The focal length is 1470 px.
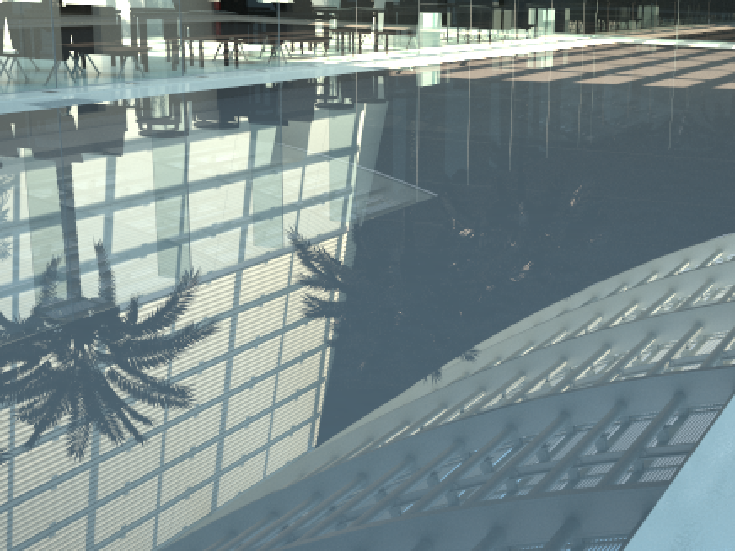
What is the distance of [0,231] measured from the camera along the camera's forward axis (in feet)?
29.4

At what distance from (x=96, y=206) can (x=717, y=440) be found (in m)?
5.80

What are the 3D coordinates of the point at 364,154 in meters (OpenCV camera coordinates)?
(0.00, -1.03, 13.15)

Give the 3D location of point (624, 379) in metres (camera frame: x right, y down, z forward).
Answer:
(1.03, 0.41, 5.87)

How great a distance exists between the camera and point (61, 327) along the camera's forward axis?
21.8 ft

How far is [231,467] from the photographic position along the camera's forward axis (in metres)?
4.76

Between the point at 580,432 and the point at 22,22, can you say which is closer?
the point at 580,432

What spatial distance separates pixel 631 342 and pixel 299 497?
8.12 ft

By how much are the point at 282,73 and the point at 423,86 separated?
7.84 feet

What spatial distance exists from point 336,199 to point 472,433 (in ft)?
18.1

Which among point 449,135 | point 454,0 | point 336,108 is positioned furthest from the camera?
point 454,0

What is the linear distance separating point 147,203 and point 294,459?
218 inches

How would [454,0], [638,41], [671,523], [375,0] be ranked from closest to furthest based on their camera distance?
[671,523]
[375,0]
[454,0]
[638,41]

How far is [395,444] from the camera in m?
5.02

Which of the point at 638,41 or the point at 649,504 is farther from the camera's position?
the point at 638,41

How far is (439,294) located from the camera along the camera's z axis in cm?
746

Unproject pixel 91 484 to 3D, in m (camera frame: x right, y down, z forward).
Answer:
(-0.84, 0.64, 4.60)

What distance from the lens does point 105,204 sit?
10.0 m

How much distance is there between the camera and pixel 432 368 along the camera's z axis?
6022 mm

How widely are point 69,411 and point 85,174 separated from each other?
627 cm

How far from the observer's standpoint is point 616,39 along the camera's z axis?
127 feet

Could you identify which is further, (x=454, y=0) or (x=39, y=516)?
(x=454, y=0)

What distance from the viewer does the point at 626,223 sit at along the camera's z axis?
32.1 feet
